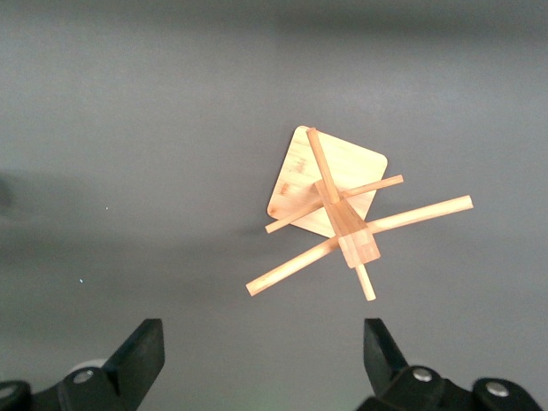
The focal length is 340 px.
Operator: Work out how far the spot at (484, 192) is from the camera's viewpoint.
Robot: Along the camera's viewing axis, the spot at (484, 192) is 56.7 centimeters out.
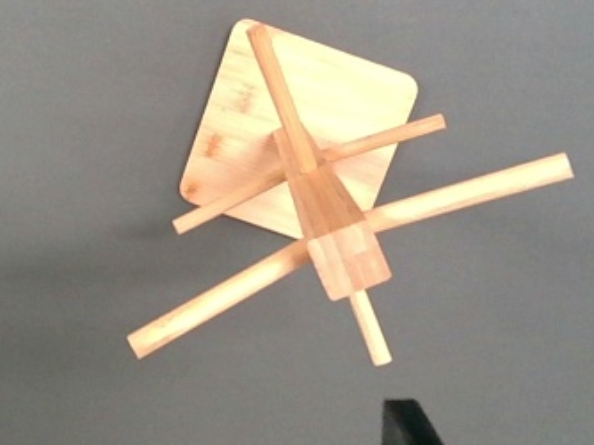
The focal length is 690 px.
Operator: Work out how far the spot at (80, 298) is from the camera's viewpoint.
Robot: Along the camera's viewing axis, the spot at (80, 298) is 60.8 centimeters out.
